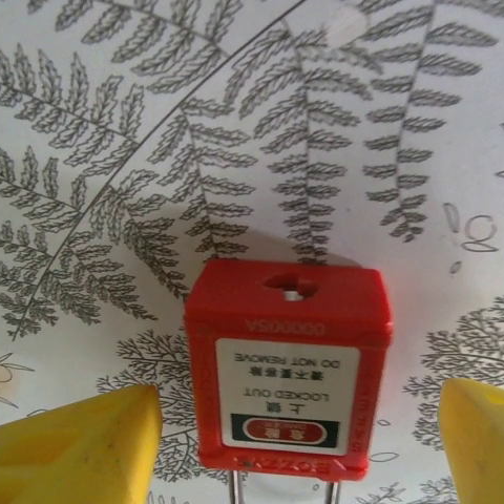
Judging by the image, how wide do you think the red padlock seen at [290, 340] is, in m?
Around 0.04 metres, I'd say.
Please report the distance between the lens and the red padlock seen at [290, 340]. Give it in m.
The red padlock seen at [290, 340] sits about 0.08 metres away.
